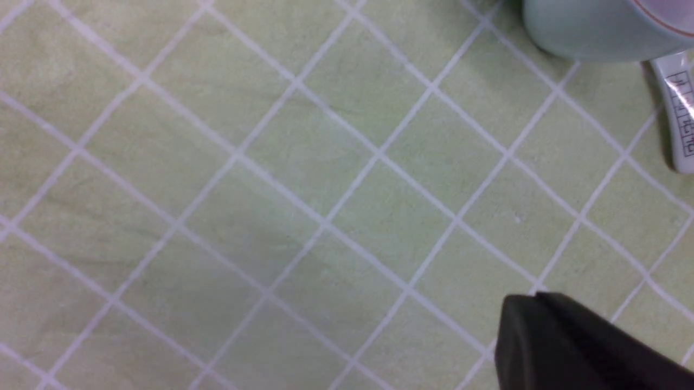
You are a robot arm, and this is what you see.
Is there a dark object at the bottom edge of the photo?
Yes, a dark object pokes in at the bottom edge, towards the right.
What is the depth value of the spot at (656, 51)? Use a full sentence.
Along the camera's viewing axis, the spot at (656, 51) is 18.0 centimetres out.
Can you tell how far the spot near (680, 116) is from the camera? Use a full sentence.
The estimated depth of the spot near (680, 116) from the camera is 24.3 centimetres.
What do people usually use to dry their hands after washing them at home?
A towel
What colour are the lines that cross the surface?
The lines are a pale, whitish colour.
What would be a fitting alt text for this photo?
A close view of a green cloth with a criss-cross pattern, with a few objects partly visible at the right side.
Which is closer: the spot at (671, 355), the spot at (21, 18)? Use a full sentence.
Measured from the camera, the closer of the spot at (671, 355) and the spot at (21, 18) is the spot at (21, 18).
